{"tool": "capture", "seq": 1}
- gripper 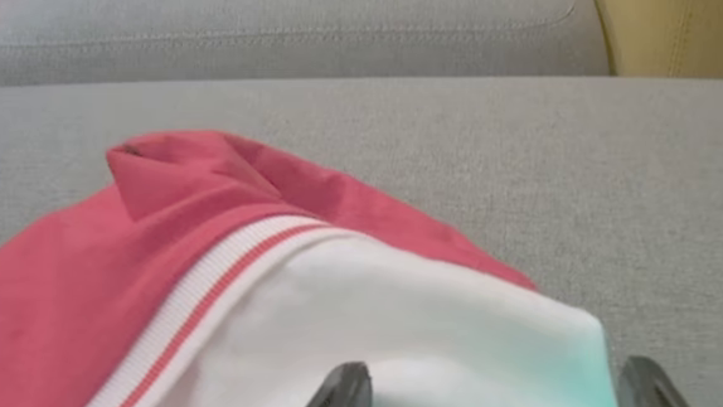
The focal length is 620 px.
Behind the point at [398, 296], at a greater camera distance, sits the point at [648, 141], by 15.5 cm.
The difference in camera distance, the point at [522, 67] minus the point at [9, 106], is 13.4 cm.
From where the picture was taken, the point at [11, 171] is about 32.4 cm away.
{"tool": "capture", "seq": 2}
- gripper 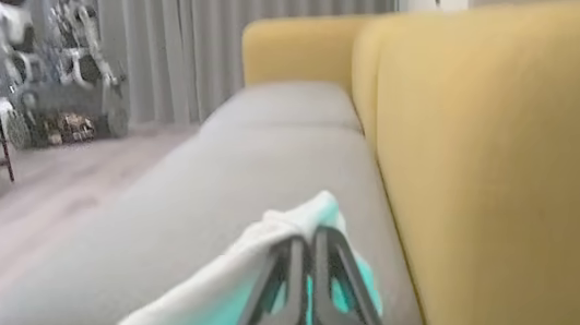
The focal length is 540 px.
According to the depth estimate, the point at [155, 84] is 394.0 cm from the camera.
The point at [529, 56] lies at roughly 51.6 cm from the camera.
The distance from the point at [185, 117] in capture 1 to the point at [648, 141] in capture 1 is 23.2 cm.
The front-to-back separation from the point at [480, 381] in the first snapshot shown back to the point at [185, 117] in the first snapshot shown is 23.7 cm.
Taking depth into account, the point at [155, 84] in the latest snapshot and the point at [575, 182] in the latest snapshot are 369.8 cm apart.
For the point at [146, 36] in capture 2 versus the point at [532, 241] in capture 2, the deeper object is the point at [146, 36] in capture 2.
